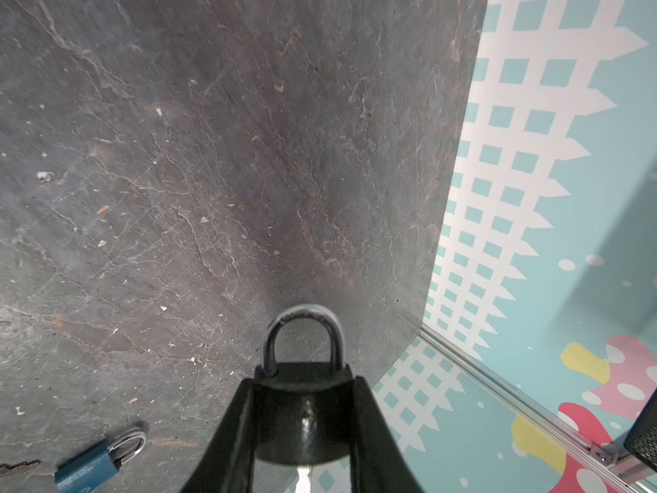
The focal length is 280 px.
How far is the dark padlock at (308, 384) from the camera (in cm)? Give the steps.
True size ~ 2.9 cm
Opposite edges: (254, 384), (351, 384)
Size in the image = 351 - 254 = 97 px
Distance from the camera = focal length * true size / size in the image = 280 * 2.9 / 97 = 8.4 cm
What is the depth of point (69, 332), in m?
0.186
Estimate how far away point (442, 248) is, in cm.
64.6
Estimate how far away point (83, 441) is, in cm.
22.7
